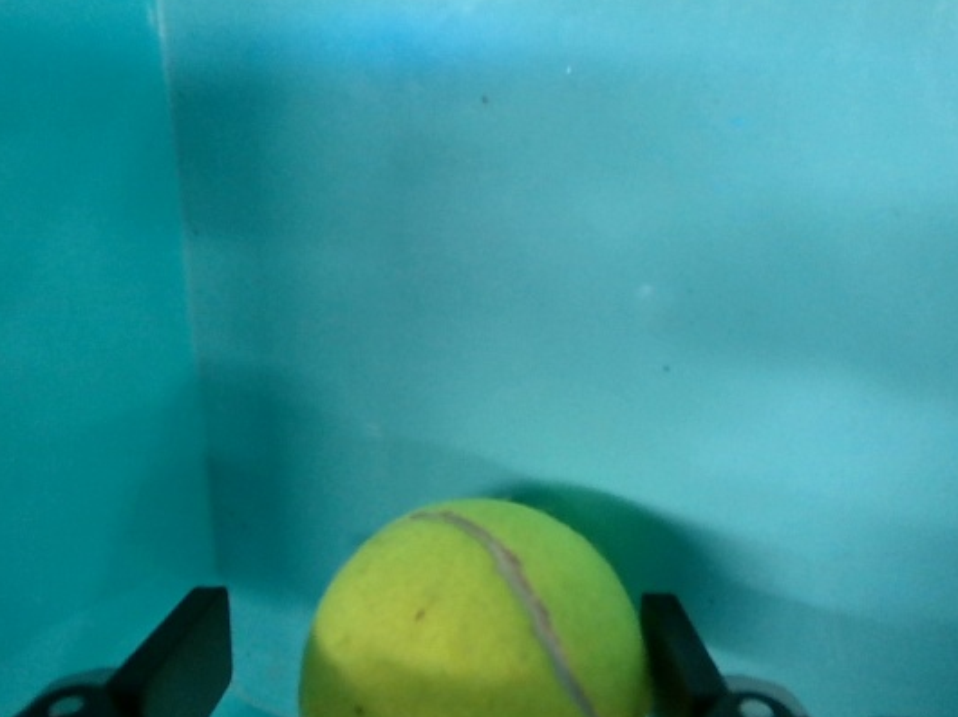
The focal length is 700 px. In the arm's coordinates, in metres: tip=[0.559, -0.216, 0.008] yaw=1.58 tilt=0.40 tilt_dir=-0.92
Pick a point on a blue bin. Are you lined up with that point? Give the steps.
Blue bin: pixel (646, 228)
Where the gripper would land: (441, 607)
Error right in the image ≈ 0.040 m
Error up in the image ≈ 0.091 m
Image right, in the arm's axes = (cos(yaw), sin(yaw)) = (cos(1.58), sin(1.58)) = (-0.009, 1.000)
Image up, in the arm's axes = (-sin(yaw), cos(yaw)) = (-1.000, -0.009)
Move = error right × image right + error up × image up = 0.040 × (-0.009, 1.000) + 0.091 × (-1.000, -0.009) = (-0.091, 0.039) m
New position = tip + move = (0.559, -0.216) + (-0.091, 0.039) = (0.468, -0.177) m
Length of the move = √((-0.091)² + 0.039²) = 0.099 m
Lined up (within 0.02 m)? 0.099 ≥ 0.02, so no
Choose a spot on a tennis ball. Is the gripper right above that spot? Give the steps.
Tennis ball: pixel (476, 656)
Where the gripper would land: (441, 607)
Error right in the image ≈ 0.020 m
Error up in the image ≈ 0.023 m, after correcting for the viewing angle (in raw pixels, the point is below the landing spot)
Image right, in the arm's axes = (cos(yaw), sin(yaw)) = (cos(1.58), sin(1.58)) = (-0.009, 1.000)
Image up, in the arm's axes = (-sin(yaw), cos(yaw)) = (-1.000, -0.009)
Move = error right × image right + error up × image up = 0.020 × (-0.009, 1.000) + 0.023 × (-1.000, -0.009) = (-0.023, 0.020) m
New position = tip + move = (0.559, -0.216) + (-0.023, 0.020) = (0.536, -0.196) m
Length of the move = √((-0.023)² + 0.020²) = 0.030 m
Lined up (within 0.02 m)? 0.030 ≥ 0.02, so no
